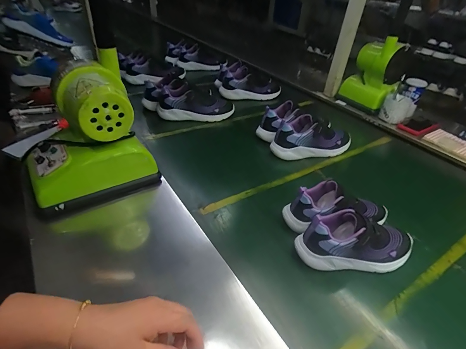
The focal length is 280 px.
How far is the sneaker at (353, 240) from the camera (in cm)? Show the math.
Edges: (295, 238), (413, 242)
Actual size across the view ~ 21.2 cm
Apparent size = sqrt((413 - 295)**2 + (242 - 238)**2) = 118 px
Distance from the camera = focal length * actual size / apparent size = 280 * 21.2 / 118 = 50.3 cm
